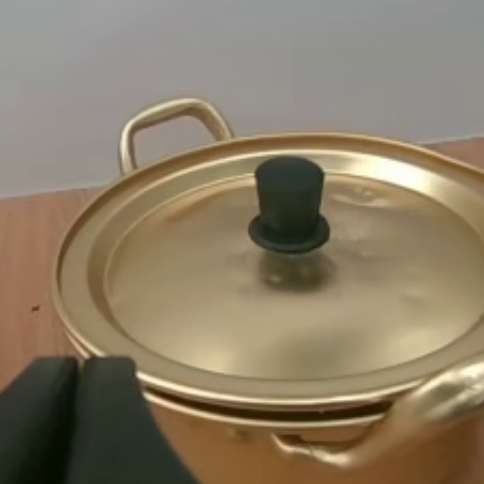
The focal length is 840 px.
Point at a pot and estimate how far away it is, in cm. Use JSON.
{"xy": [320, 300], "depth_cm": 26.2}
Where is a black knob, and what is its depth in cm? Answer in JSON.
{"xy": [288, 225], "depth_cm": 28.2}
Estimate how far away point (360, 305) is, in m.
0.259
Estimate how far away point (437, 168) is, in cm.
33.1
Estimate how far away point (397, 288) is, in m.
0.265
